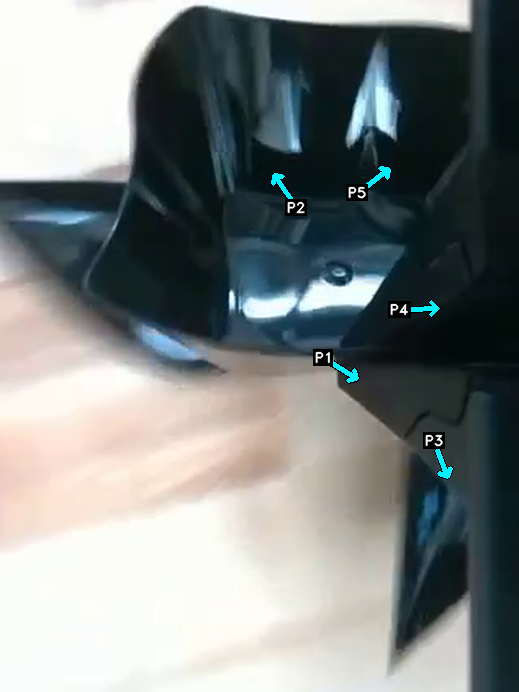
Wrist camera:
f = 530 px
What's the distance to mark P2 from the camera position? 0.137 m or so.
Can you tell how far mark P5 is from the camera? Estimated at 0.138 m.
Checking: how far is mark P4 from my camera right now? Maybe 0.069 m.
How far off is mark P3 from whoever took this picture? It's roughly 0.062 m from the lens.
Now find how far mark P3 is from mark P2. roughly 0.096 m
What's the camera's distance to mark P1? Somewhere near 0.095 m.
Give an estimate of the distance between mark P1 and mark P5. ~0.067 m
